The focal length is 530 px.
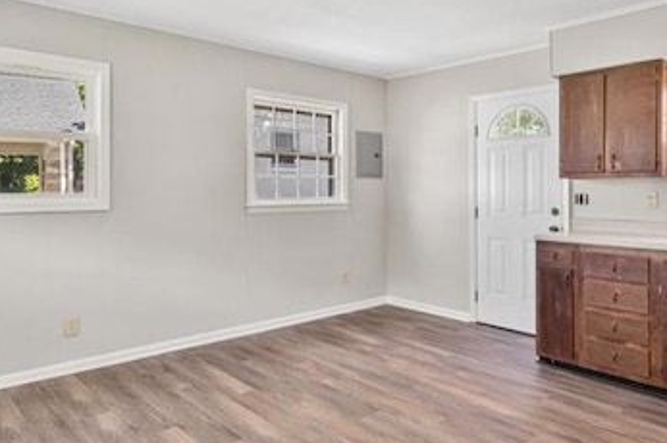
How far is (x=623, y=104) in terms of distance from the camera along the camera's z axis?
3.68 meters

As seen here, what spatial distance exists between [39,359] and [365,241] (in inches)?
125

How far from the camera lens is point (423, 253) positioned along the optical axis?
18.5ft

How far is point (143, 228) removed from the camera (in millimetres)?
4236

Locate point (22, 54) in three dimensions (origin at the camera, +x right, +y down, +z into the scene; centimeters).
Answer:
(-206, -112, 360)

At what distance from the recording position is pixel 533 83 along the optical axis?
4.60 m

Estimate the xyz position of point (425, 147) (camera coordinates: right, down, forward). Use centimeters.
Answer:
(98, -80, 556)

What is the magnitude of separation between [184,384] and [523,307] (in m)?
2.90

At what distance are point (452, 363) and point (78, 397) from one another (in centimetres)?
252

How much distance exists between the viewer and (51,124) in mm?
3787

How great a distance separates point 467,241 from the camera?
5186 millimetres

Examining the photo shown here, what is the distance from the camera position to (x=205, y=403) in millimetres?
3374

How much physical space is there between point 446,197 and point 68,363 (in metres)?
3.55

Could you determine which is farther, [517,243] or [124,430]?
[517,243]

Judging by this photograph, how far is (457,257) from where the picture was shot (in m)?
5.29

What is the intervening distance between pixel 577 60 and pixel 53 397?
431 centimetres

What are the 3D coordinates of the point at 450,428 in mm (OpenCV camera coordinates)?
(646, 1119, 2963)

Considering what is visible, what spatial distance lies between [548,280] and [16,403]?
11.8 ft

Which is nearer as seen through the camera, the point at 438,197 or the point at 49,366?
the point at 49,366

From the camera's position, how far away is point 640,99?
3576 mm

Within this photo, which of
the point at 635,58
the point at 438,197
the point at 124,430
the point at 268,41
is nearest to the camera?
the point at 124,430

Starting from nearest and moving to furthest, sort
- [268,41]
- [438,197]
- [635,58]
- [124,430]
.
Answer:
1. [124,430]
2. [635,58]
3. [268,41]
4. [438,197]

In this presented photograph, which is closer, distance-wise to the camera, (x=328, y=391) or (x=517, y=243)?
(x=328, y=391)
